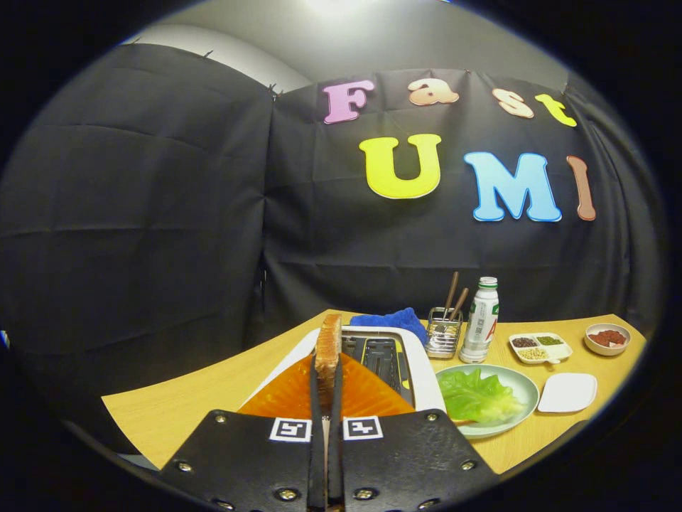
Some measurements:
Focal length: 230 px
How much farther than pixel (x=452, y=244) is pixel (x=270, y=300) from the camera?
28.5 cm
Calculate the distance from pixel (x=357, y=267) to the wooden counter at pixel (x=187, y=406).
71.6 cm
How far is the wooden counter at pixel (x=187, y=406) from where the picture was taken?
22.9 cm
Depth order question: does pixel (x=251, y=173) come after pixel (x=455, y=180) going away from the camera? Answer yes or no.
yes
Quick one: depth of pixel (x=366, y=215)?
82.5 cm
In this picture, how far from the camera is pixel (x=357, y=267)?
83.7 cm
